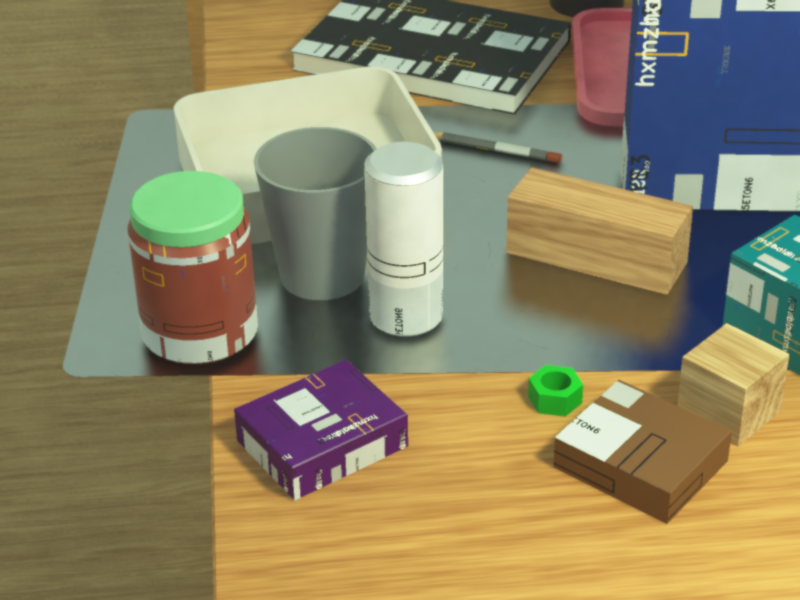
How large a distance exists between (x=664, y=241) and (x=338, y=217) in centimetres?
23.5

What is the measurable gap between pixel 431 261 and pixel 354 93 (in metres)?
0.313

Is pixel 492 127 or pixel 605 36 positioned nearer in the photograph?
pixel 492 127

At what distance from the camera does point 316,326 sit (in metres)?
1.211

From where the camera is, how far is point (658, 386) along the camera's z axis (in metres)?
1.151

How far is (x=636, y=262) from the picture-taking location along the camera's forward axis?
4.038 ft

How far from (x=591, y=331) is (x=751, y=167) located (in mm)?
209

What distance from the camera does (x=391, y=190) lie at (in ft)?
3.686

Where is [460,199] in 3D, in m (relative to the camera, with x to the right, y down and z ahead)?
(0.048, -0.080, 1.343)

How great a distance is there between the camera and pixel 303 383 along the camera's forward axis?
1.114 m

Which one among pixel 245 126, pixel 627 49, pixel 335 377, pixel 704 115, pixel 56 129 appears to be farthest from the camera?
pixel 56 129

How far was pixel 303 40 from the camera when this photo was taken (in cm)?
152.6

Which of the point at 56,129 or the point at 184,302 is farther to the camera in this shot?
the point at 56,129

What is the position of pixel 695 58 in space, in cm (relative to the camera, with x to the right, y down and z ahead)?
(21.9, -17.9, 124.7)

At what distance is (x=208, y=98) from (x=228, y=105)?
1.9cm

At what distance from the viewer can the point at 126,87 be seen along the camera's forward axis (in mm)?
3304

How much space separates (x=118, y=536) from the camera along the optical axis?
2291 mm
